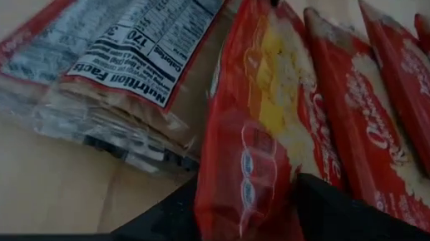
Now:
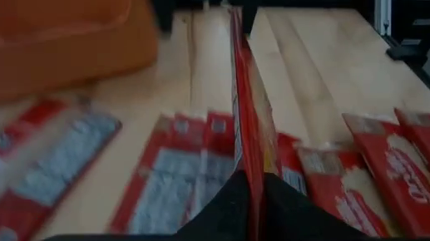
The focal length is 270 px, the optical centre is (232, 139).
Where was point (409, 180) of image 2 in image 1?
[422, 81]
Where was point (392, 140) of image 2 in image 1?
[407, 42]
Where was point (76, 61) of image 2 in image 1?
out of view
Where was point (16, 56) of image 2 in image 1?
out of view
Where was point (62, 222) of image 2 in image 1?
out of view
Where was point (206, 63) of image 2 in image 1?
out of view
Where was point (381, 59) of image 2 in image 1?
out of view
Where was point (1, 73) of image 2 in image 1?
out of view
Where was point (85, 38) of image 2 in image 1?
out of view
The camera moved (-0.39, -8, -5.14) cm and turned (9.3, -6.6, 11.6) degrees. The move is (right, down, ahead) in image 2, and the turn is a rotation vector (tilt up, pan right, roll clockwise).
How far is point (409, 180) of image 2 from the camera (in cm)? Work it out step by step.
Match in image 1: (422, 81)
Lens distortion: small
Corrected for the turn = (422, 81) rotated by (-9.3, 6.6, -11.6) degrees = (452, 80)
Parallax in y = 80 - 180 = -100 px
Pixels from centre = 80 - 139 = -59 px
Depth = (focal length * move down - pixels from centre * move ahead) / parallax = (270 * (-8) - (-59) * (-5.14)) / (-100) = (-2160 - 303.26) / (-100) = -2463.26 / (-100) = 24.6 cm
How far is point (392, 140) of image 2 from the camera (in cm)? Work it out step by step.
Match in image 1: (407, 42)
Lens distortion: small
Corrected for the turn = (407, 42) rotated by (-9.3, 6.6, -11.6) degrees = (423, 47)
Parallax in y = 47 - 140 = -93 px
Pixels from centre = 47 - 139 = -92 px
Depth = (focal length * move down - pixels from centre * move ahead) / parallax = (270 * (-8) - (-92) * (-5.14)) / (-93) = (-2160 - 472.88) / (-93) = -2632.88 / (-93) = 28.3 cm
